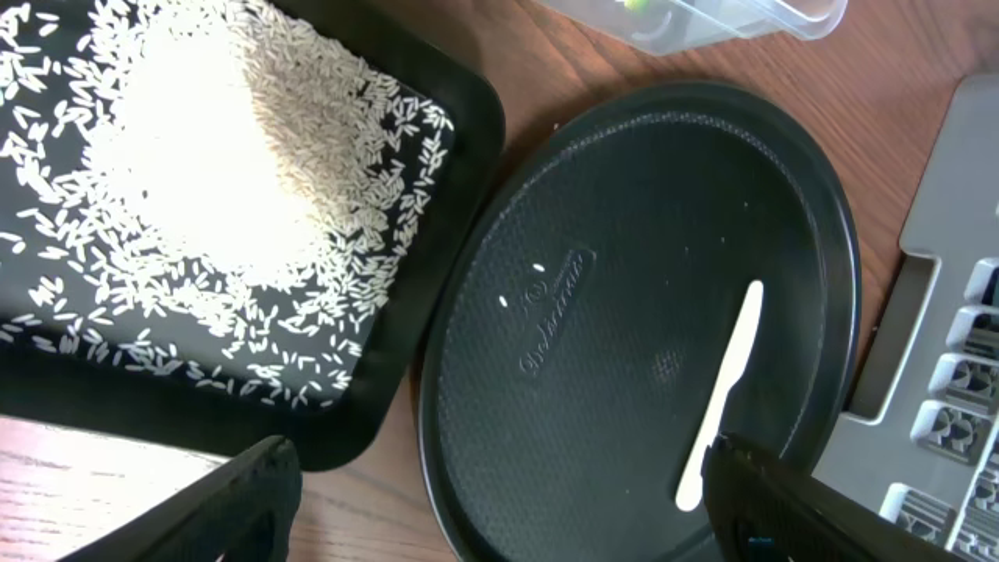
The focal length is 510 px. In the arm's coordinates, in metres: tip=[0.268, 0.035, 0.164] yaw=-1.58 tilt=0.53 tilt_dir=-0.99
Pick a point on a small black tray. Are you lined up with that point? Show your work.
Small black tray: at (64, 391)
Where the gripper would land: (345, 294)
Offset right in the picture ~ -0.112 m
Offset up in the picture ~ -0.028 m
Picture right, in the arm's axes = (cos(yaw), sin(yaw)) = (cos(-1.58), sin(-1.58)) = (-0.009, -1.000)
Picture up, in the arm's axes = (-sin(yaw), cos(yaw)) = (1.000, -0.009)
Move = offset right * picture right + offset up * picture up = -0.112 * (-0.009, -1.000) + (-0.028) * (1.000, -0.009) = (-0.027, 0.112) m
New position = tip + move = (0.268, 0.035) + (-0.027, 0.112) = (0.241, 0.147) m
Length of the move = sqrt((-0.027)**2 + 0.112**2) = 0.115 m
Lined up (within 0.02 m)? 0.115 >= 0.02, so no
